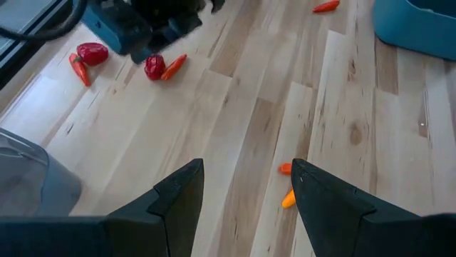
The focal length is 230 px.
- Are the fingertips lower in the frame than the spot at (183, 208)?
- No.
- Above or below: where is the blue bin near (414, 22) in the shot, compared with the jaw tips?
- Above.
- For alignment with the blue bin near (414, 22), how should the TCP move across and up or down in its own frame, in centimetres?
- Right 28.8 cm, then up 9.4 cm.
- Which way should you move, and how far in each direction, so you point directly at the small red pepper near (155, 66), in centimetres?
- Left 11.2 cm, then up 3.0 cm.
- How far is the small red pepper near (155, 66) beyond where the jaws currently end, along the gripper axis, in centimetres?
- 23.1 cm.
